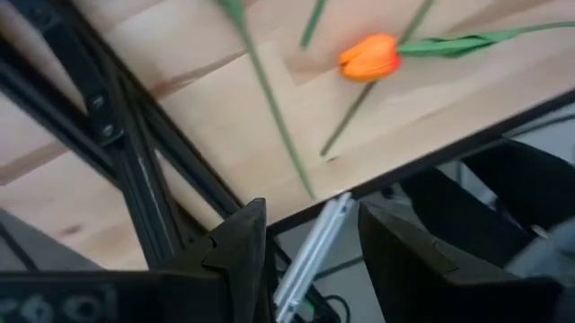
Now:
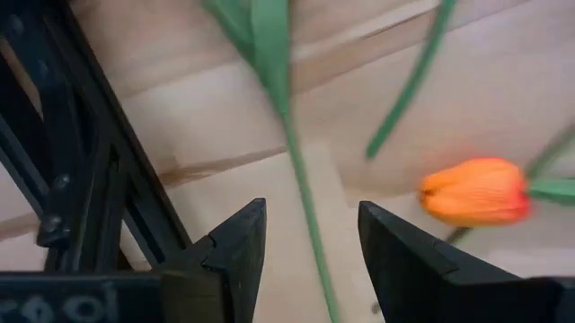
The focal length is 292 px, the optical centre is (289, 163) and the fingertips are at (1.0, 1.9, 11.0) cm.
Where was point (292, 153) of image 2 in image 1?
[251, 52]
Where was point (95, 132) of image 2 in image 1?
[101, 61]
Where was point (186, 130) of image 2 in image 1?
[166, 49]
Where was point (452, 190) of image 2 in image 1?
[357, 59]
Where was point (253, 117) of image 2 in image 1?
[217, 30]
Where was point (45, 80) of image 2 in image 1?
[43, 21]
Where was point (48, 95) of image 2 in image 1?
[51, 33]
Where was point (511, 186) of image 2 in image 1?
[390, 50]
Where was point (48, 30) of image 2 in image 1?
out of view
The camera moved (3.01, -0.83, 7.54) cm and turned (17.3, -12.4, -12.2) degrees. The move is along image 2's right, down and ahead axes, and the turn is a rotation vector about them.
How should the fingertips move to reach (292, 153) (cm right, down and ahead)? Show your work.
Match in image 1: (251, 52)
Lens distortion: small
With the camera's turn undone = (251, 52) rotated by (-17.3, 12.4, 12.2) degrees = (329, 146)
Parallax in x = 329 - 292 = 37 px
Pixels from centre = 329 - 289 = 40 px
Depth = (focal length * move right - pixels from centre * move ahead) / parallax = (292 * 3.01 - 40 * 7.54) / 37 = (878.92 - 301.6) / 37 = 577.32 / 37 = 15.6 cm
Right of the camera = (x - centre x) * depth / focal length = (292 - 289) * 15.6 / 292 = 0.2 cm
Down from the camera = (y - centre y) * depth / focal length = (153 - 163) * 15.6 / 292 = -0.5 cm
From the fingertips = (right, down, depth) - fingertips = (0.2, -0.5, 15.6) - (1.0, 1.9, 11.0) = (-0.8, -2.4, 4.6) cm
Between the fingers? no
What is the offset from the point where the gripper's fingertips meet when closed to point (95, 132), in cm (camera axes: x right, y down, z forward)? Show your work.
Match in image 1: (101, 61)
Lens distortion: small
With the camera's turn undone = (101, 61) rotated by (-17.3, 12.4, 12.2) degrees = (202, 133)
Parallax in x = 202 - 95 = 107 px
Pixels from centre = 202 - 289 = -87 px
Depth = (focal length * move right - pixels from centre * move ahead) / parallax = (292 * 3.01 - (-87) * 7.54) / 107 = (878.92 - (-655.98)) / 107 = 1534.9 / 107 = 14.3 cm
Right of the camera = (x - centre x) * depth / focal length = (95 - 289) * 14.3 / 292 = -9.5 cm
Down from the camera = (y - centre y) * depth / focal length = (132 - 163) * 14.3 / 292 = -1.5 cm
From the fingertips = (right, down, depth) - fingertips = (-9.5, -1.5, 14.3) - (1.0, 1.9, 11.0) = (-10.5, -3.4, 3.3) cm
Between the fingers? no
